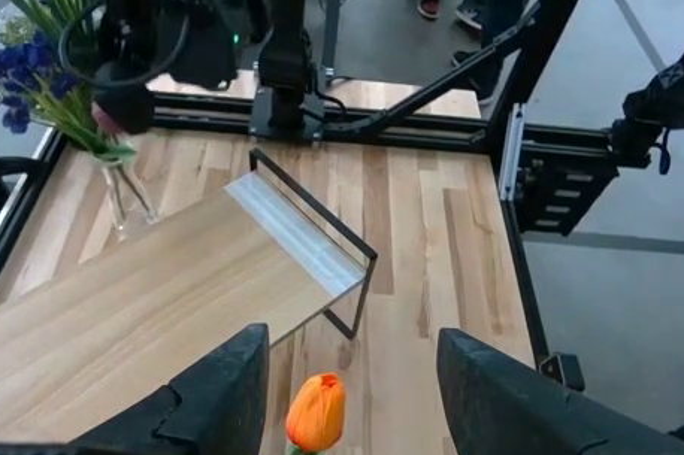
fingers to the orange bloom at x=314, y=410 forward along the gripper's axis - 13 cm.
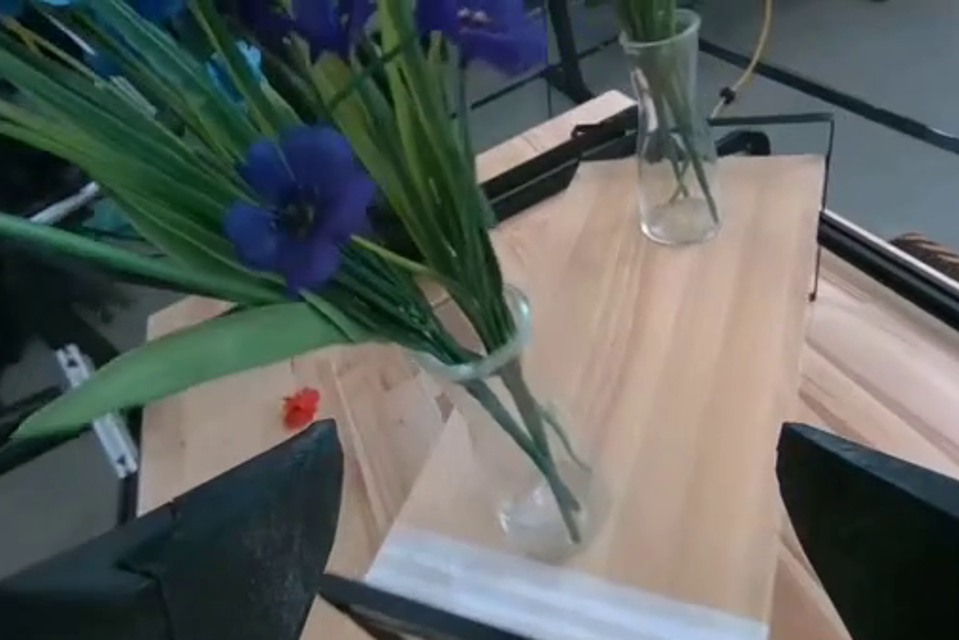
fingers to the blue flowers at x=306, y=199 forward along the gripper's axis - 4 cm.
